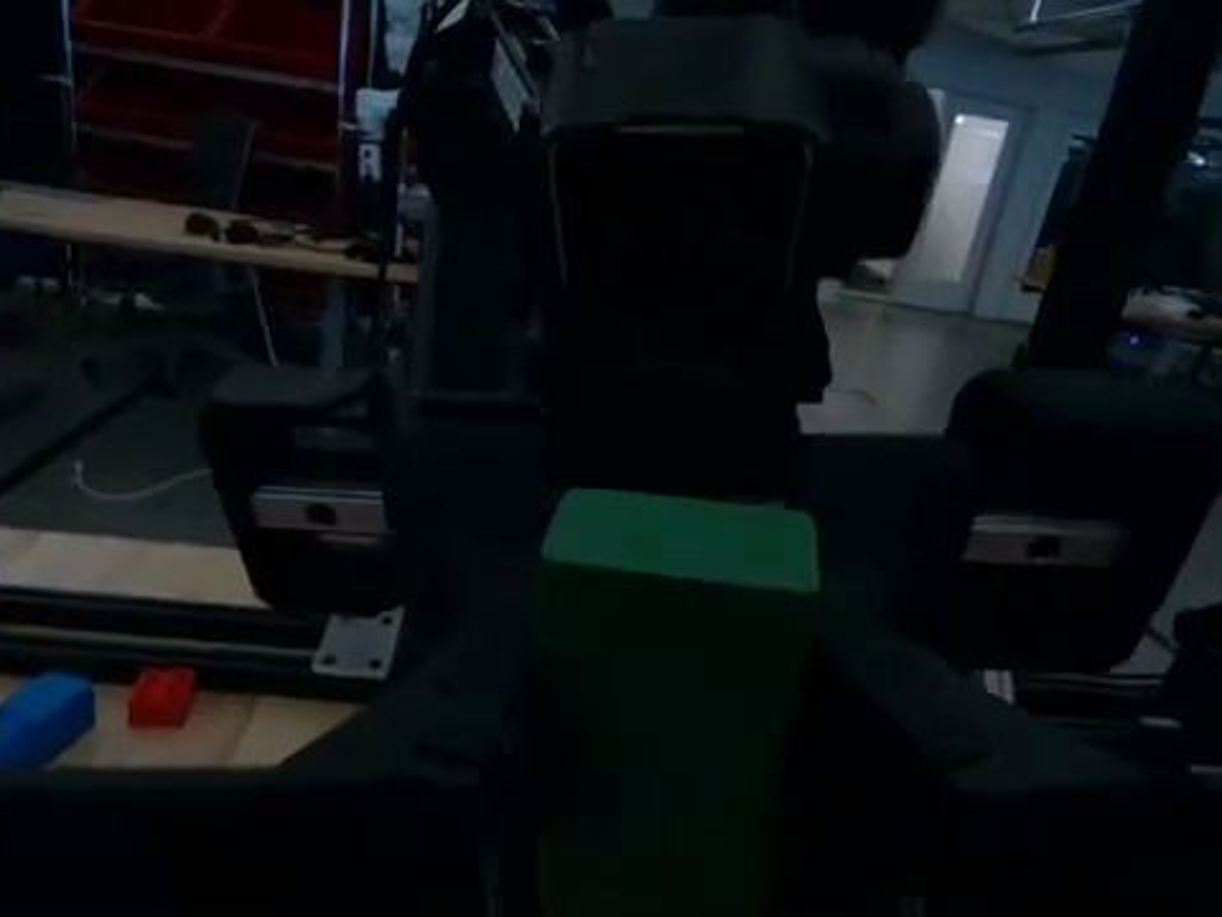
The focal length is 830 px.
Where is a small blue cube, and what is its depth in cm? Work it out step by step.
Pixel: (47, 714)
Endpoints: (14, 696), (58, 752)
Apparent size = √((58 − 14)² + (752 − 696)²) = 71 px
True size ≈ 4.0 cm
Depth = focal length × true size ÷ apparent size = 830 × 4.0 ÷ 71 = 46.8 cm
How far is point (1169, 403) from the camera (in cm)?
14.0
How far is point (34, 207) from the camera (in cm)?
235.1
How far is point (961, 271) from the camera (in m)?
4.254
